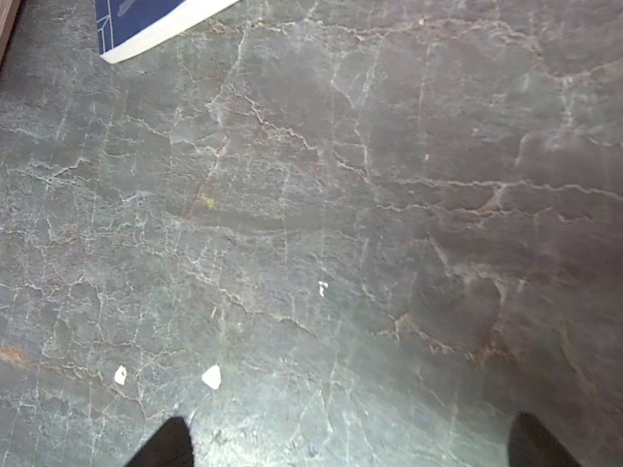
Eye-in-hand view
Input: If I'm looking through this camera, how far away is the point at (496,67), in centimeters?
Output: about 17 centimeters
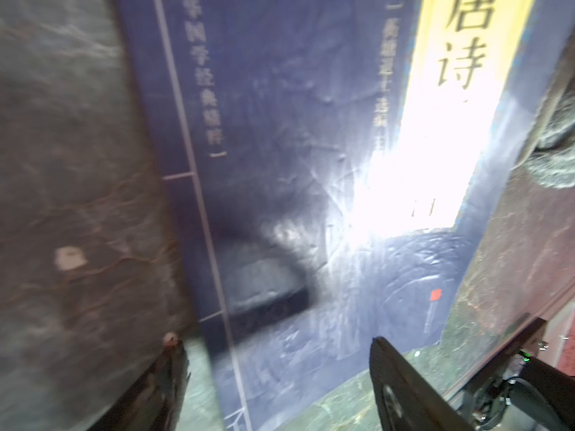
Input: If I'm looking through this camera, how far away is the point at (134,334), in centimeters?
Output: about 9 centimeters
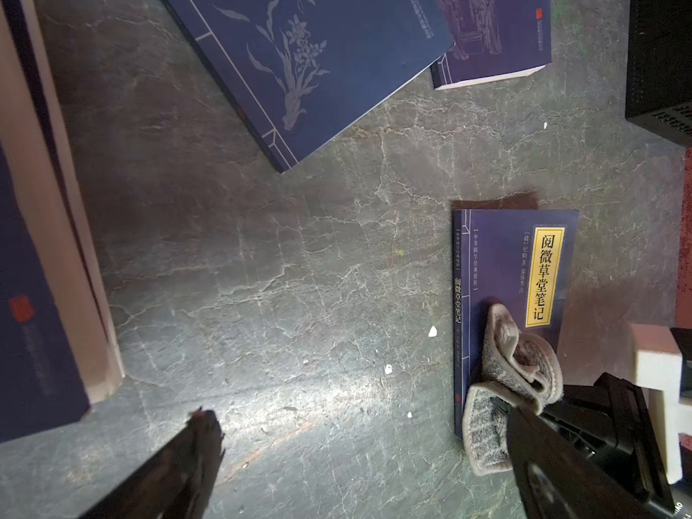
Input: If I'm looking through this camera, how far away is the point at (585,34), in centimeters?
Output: about 32 centimeters
